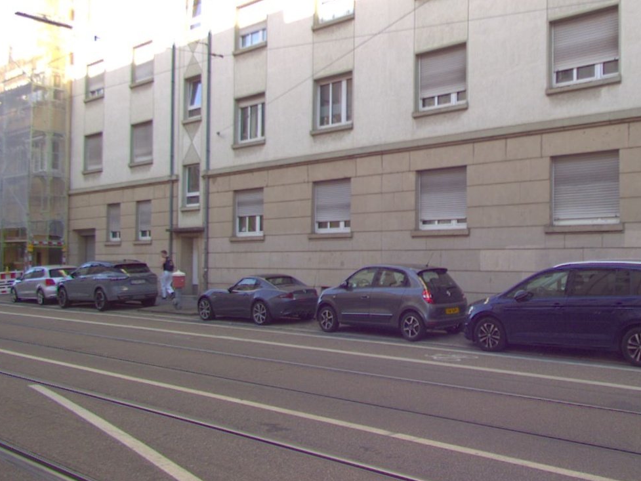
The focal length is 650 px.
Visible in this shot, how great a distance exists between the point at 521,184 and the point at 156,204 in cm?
1661

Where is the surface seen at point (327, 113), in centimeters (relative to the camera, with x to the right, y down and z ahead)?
(28, -392, 2090)

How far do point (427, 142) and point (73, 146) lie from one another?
70.1ft

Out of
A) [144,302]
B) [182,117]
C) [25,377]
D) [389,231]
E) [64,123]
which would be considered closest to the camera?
[25,377]

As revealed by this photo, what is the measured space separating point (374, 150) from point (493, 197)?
14.1 feet

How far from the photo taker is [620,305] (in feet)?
32.4

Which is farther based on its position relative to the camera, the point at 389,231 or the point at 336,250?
the point at 336,250

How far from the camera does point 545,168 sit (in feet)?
49.6

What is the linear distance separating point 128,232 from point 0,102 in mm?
11367

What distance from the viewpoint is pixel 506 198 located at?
1591 cm

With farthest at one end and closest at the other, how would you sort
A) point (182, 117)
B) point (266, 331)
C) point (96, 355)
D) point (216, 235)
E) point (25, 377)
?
point (182, 117) > point (216, 235) > point (266, 331) > point (96, 355) > point (25, 377)

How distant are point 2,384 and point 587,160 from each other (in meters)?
12.2

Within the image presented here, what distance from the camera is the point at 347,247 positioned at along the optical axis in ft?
65.0

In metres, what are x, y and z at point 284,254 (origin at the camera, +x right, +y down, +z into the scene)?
(-1.12, 0.47, 21.93)

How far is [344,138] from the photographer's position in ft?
66.1

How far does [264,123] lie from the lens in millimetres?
22774

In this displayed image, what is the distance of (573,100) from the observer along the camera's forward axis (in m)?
14.7

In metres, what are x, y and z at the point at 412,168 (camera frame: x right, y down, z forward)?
(2.59, -1.96, 18.08)

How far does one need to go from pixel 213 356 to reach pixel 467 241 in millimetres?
8253

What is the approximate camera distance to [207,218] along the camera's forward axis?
25.0m

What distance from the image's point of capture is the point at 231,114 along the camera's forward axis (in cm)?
2424

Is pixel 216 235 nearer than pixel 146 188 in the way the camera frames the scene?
Yes

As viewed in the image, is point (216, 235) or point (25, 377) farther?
point (216, 235)
